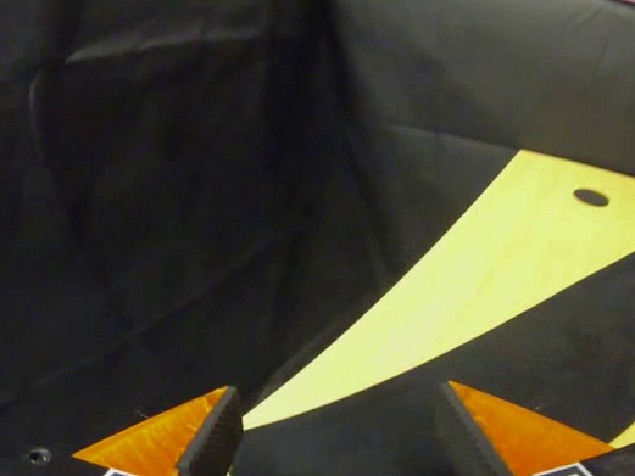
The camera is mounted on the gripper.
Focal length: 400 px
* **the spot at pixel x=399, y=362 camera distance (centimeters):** 24
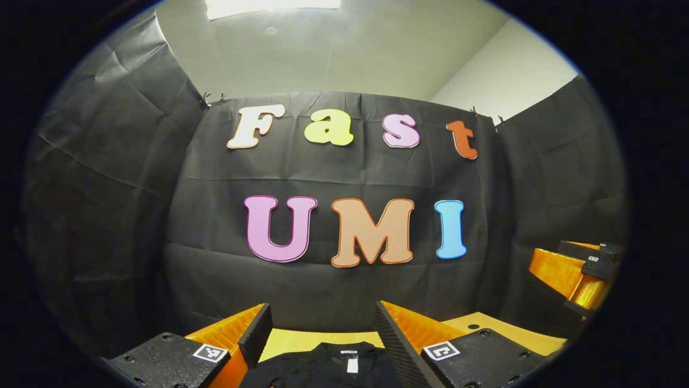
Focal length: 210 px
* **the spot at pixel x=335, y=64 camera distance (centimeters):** 170
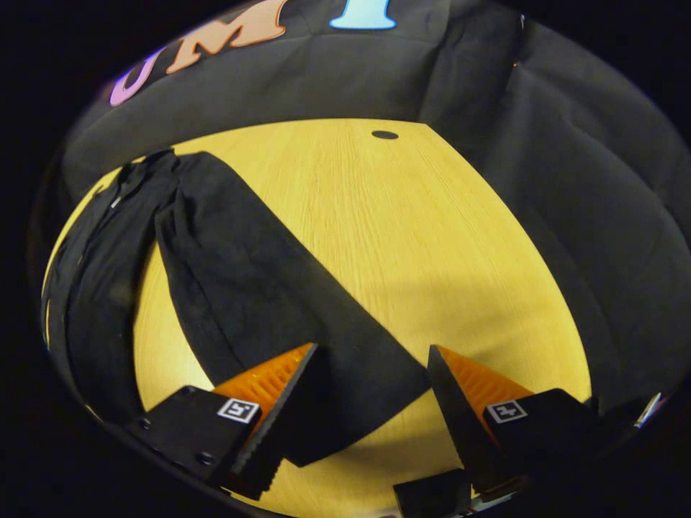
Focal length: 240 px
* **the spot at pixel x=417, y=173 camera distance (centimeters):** 34
